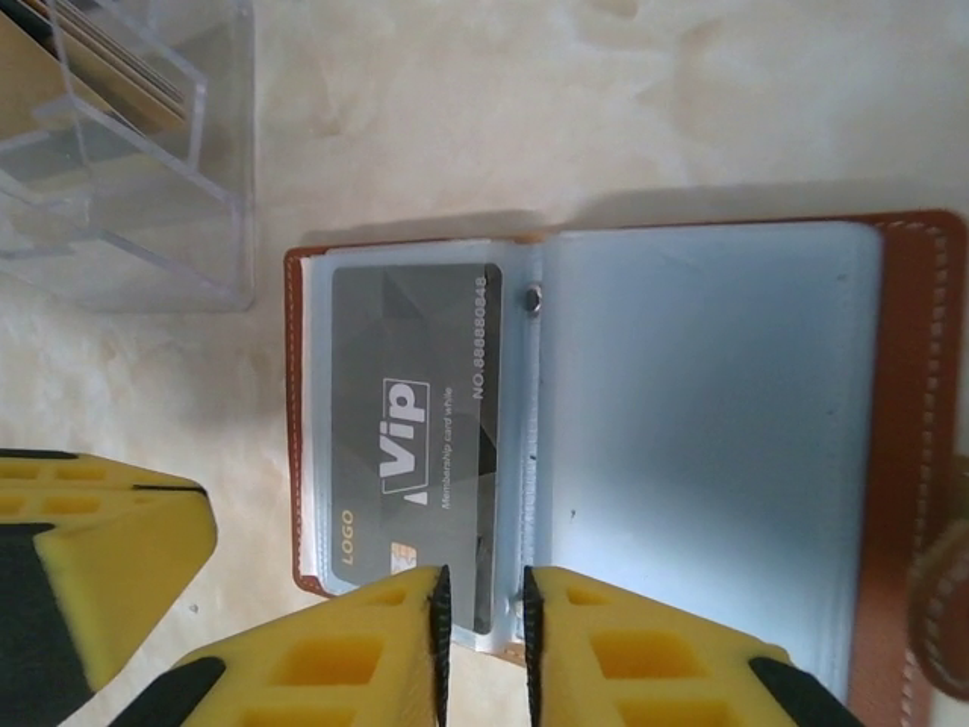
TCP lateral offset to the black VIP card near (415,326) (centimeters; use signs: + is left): +1.7
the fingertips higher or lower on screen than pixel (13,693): higher
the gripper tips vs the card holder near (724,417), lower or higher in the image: lower
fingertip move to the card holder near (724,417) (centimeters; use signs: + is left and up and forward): [-4.3, +1.7, +2.5]
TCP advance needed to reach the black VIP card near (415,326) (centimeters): 6.5
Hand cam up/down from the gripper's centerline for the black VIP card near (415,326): up
